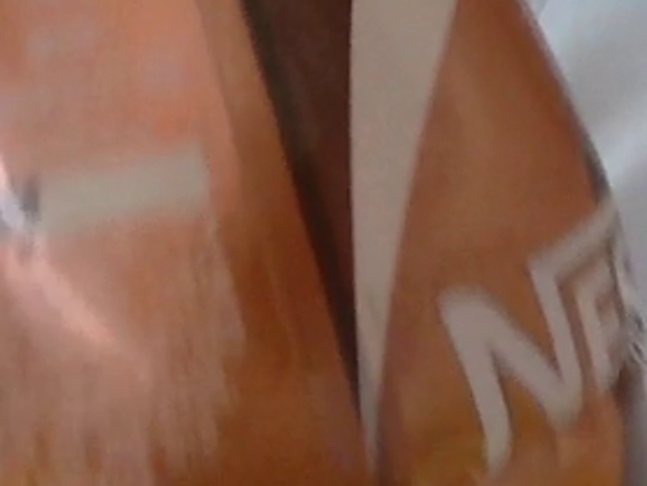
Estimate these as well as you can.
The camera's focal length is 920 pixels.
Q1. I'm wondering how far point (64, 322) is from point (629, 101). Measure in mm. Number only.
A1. 462

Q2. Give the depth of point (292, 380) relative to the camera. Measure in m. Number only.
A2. 0.069

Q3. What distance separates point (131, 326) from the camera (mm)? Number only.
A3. 72

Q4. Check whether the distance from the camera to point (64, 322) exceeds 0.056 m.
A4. yes

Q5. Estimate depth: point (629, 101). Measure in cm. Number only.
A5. 48.8

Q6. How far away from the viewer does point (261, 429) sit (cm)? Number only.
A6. 6.9

